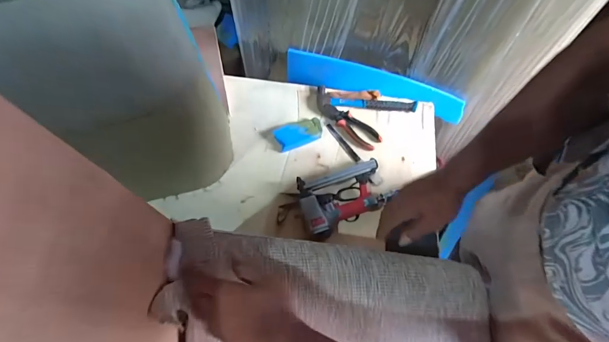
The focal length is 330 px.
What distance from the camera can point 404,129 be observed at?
87.6 centimetres

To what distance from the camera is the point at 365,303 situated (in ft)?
1.63

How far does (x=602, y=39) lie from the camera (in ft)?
1.96

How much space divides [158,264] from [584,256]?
1.686 ft

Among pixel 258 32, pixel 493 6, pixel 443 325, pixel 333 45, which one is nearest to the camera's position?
pixel 443 325

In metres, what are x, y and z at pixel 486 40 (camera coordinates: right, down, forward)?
(0.425, -0.305, 0.750)

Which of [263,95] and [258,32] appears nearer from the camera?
[263,95]

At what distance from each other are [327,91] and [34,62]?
645 mm

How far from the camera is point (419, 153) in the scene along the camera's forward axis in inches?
32.78

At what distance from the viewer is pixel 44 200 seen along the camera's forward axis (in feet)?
0.88

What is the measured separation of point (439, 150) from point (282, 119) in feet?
1.80

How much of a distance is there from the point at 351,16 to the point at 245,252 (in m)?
0.62

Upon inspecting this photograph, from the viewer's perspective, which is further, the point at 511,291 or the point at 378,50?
the point at 378,50

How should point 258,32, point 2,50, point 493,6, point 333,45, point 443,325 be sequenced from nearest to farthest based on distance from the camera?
point 2,50
point 443,325
point 493,6
point 333,45
point 258,32

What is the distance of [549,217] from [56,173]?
0.53 metres

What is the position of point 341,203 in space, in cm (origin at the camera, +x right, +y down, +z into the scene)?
(8.6, 7.4, 75.7)

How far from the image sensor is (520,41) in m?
0.73

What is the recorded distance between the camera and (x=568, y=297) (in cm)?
38.4

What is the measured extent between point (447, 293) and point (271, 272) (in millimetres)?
284

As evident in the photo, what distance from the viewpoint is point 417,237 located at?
0.50 m

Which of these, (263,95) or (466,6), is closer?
(466,6)

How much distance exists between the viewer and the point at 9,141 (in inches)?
9.35

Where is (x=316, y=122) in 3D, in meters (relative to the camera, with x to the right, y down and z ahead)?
(0.031, -0.123, 0.832)
